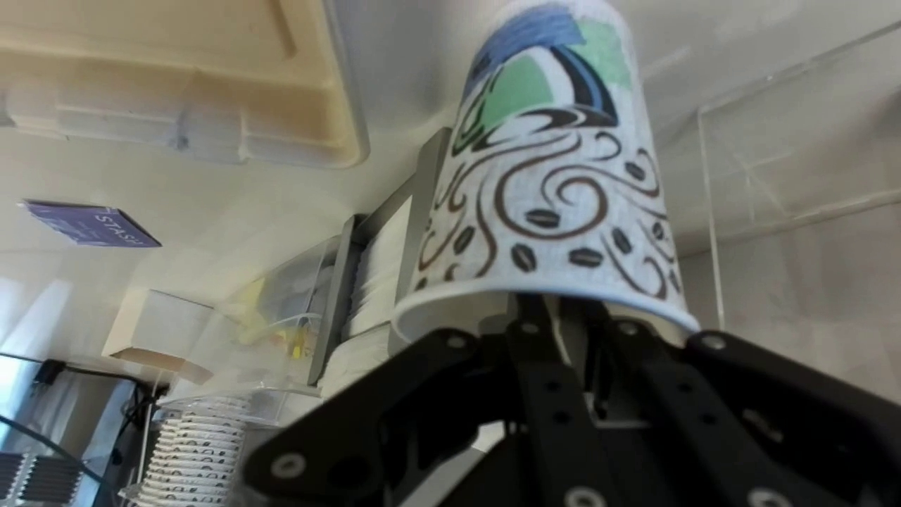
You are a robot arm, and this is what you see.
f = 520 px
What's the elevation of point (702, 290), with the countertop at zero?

Its height is 29 mm.

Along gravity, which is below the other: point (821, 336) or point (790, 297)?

Point (790, 297) is lower.

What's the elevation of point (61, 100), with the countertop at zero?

Its height is 22 mm.

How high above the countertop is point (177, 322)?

It's 26 mm up.

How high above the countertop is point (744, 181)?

It's 0 mm up.

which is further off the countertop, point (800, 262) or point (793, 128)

It's point (800, 262).

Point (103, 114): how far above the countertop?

Its height is 26 mm.

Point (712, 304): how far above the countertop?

It's 39 mm up.

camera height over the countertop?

The camera is at 156 mm.

